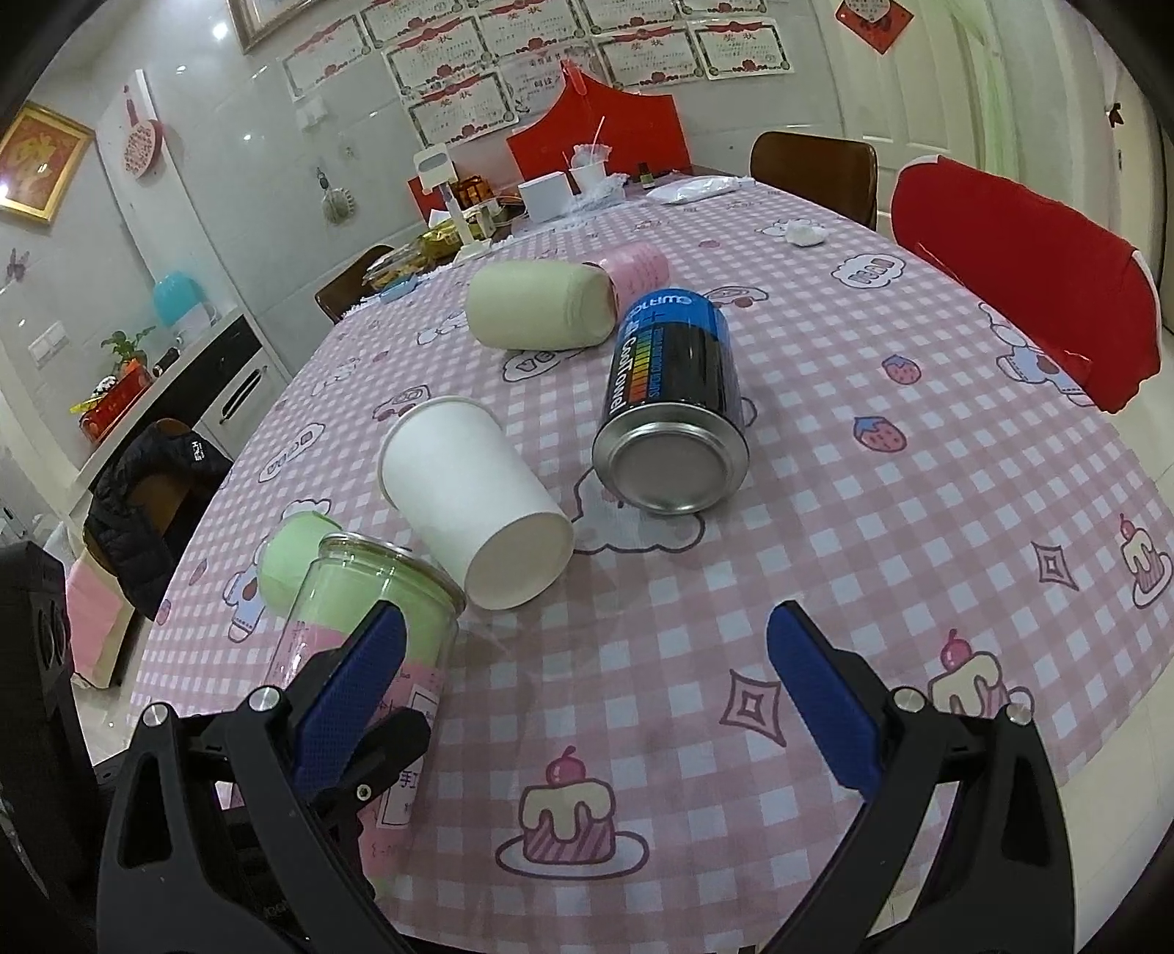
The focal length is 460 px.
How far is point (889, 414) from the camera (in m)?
0.207
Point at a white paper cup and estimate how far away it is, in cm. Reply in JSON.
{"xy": [458, 481], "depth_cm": 18.2}
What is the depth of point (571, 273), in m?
0.300
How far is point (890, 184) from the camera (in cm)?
145.8
